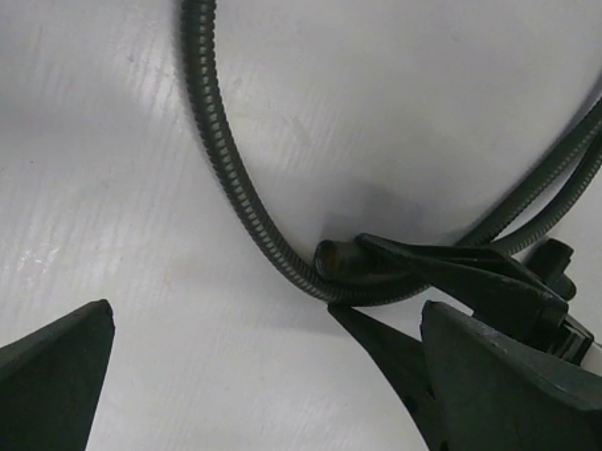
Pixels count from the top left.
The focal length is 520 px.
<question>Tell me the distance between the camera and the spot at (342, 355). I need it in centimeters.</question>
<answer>33.3</answer>
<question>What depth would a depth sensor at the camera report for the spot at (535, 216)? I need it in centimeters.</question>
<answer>38.1</answer>
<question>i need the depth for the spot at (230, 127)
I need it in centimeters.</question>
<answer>23.6</answer>
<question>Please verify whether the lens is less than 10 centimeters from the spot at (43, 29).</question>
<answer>No</answer>
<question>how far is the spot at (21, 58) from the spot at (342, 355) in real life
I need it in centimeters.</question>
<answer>24.3</answer>
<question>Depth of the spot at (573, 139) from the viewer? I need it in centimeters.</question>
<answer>35.2</answer>
